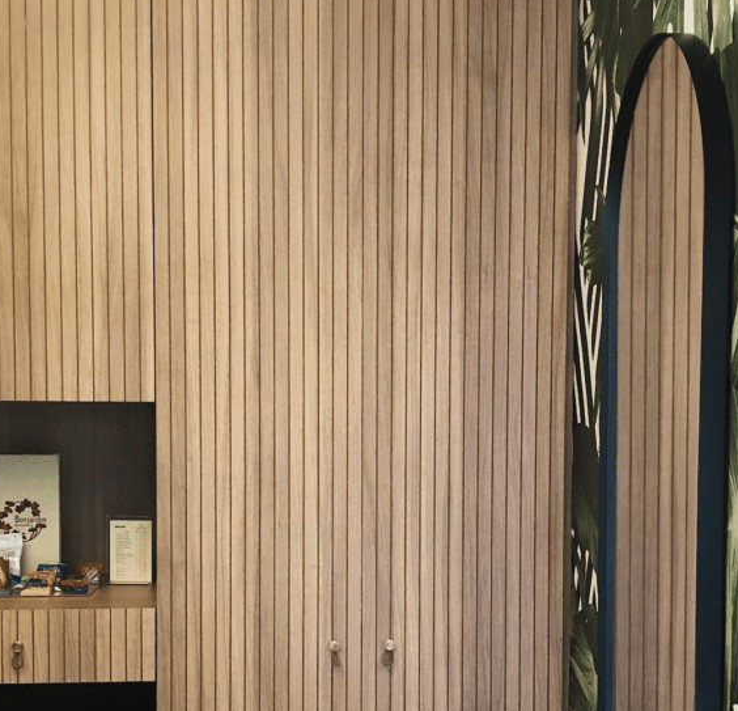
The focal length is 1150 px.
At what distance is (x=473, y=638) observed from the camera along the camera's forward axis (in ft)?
8.07

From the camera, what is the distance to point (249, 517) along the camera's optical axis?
2.46m

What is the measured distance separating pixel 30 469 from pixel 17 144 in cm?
76

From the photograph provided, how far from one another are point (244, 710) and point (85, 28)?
4.87ft

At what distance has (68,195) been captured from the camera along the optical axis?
2487mm

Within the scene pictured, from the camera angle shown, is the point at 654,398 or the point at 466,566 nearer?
the point at 654,398

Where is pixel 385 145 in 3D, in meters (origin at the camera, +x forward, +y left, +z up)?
(2.52, -0.04, 0.44)

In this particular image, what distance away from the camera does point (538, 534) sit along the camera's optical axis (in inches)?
97.9

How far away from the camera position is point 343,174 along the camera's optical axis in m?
2.51

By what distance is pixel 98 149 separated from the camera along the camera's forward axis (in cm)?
249

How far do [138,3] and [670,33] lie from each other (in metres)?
1.18

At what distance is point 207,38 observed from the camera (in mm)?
2510

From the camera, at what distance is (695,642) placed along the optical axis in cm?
161

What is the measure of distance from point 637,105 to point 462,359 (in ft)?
2.20

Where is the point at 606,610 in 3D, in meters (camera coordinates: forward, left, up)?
(2.15, -0.45, -0.49)

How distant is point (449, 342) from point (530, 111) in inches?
20.5

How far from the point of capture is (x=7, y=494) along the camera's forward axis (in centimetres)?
273

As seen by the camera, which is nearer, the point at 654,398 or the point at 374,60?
the point at 654,398

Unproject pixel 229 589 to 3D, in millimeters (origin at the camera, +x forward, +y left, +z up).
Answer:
(2449, 301, -505)

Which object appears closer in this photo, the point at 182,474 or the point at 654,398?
the point at 654,398

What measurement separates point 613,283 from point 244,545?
37.4 inches
